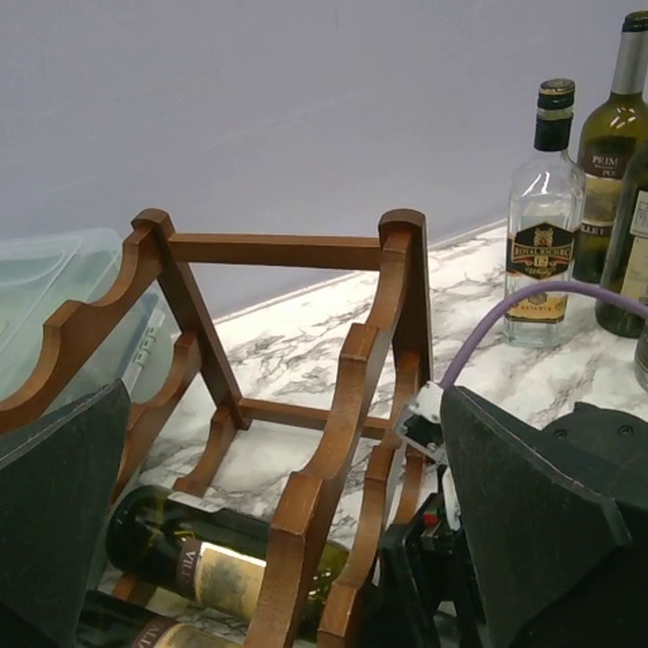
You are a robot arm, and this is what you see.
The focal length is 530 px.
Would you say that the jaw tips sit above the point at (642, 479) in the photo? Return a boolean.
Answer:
True.
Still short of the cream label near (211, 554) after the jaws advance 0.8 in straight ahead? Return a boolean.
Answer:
True
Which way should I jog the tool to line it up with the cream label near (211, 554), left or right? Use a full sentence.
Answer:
The lateral correction needed for the cream label near (211, 554) is to the left.
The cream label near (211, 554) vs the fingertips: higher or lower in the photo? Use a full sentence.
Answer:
The cream label near (211, 554) is lower in the photo.
